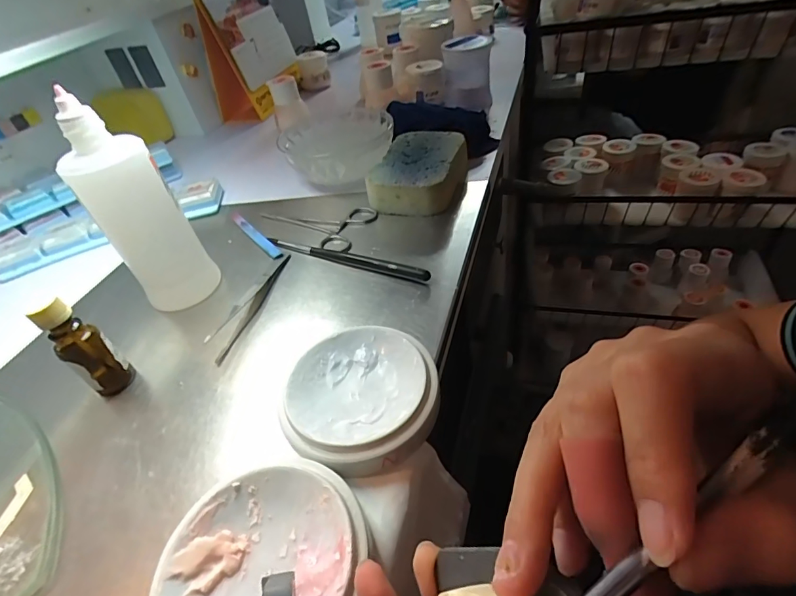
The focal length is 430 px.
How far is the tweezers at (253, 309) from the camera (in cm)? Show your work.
Opposite edges: (290, 254), (214, 362)
Physical size parallel to the image plane ≈ 10.3 cm
Apparent size = √((290 - 214)² + (362 - 254)²) = 132 px
Depth = focal length × physical size / apparent size = 430 × 10.3 / 132 = 33.6 cm
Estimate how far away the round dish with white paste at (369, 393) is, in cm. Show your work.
Opposite edges: (282, 401), (440, 401)
Physical size parallel to the image plane ≈ 9.1 cm
Apparent size = 440 - 282 = 158 px
Depth = focal length × physical size / apparent size = 430 × 9.1 / 158 = 24.8 cm
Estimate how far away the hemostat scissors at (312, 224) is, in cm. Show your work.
Opposite edges: (263, 217), (376, 210)
Physical size parallel to the image plane ≈ 11.2 cm
Apparent size = √((376 - 263)² + (217 - 210)²) = 113 px
Depth = focal length × physical size / apparent size = 430 × 11.2 / 113 = 42.6 cm
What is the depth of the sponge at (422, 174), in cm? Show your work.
Opposite edges: (365, 178), (465, 177)
Physical size parallel to the image plane ≈ 10.0 cm
Apparent size = √((465 - 365)² + (178 - 177)²) = 100 px
Depth = focal length × physical size / apparent size = 430 × 10.0 / 100 = 43.0 cm
